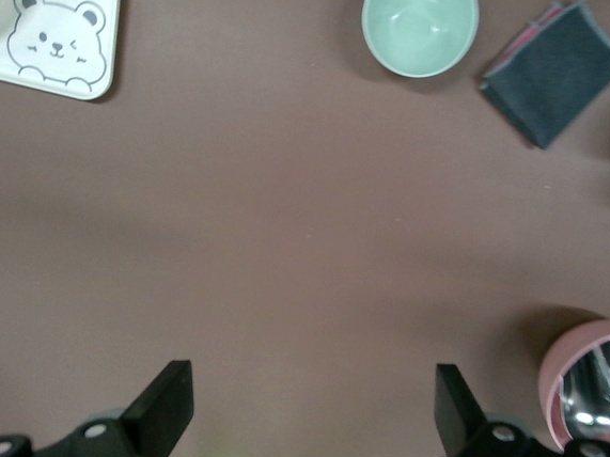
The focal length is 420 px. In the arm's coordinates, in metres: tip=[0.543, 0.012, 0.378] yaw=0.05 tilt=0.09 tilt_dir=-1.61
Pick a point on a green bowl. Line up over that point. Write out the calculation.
Green bowl: pixel (421, 13)
Spot straight below the gripper: (335, 210)
Gap right in the image ≈ 0.102 m
Gap up in the image ≈ 0.231 m
Image right, in the arm's axes = (cos(yaw), sin(yaw)) = (cos(0.05), sin(0.05)) = (0.999, 0.050)
Image up, in the arm's axes = (-sin(yaw), cos(yaw)) = (-0.050, 0.999)
Move = gap right × image right + gap up × image up = 0.102 × (0.999, 0.050) + 0.231 × (-0.050, 0.999) = (0.090, 0.236) m
Goal = tip + move = (0.543, 0.012) + (0.090, 0.236) = (0.633, 0.248) m
Distance to move = √(0.090² + 0.236²) = 0.253 m
Lined up before moving (within 0.02 m)? 0.253 ≥ 0.02, so no
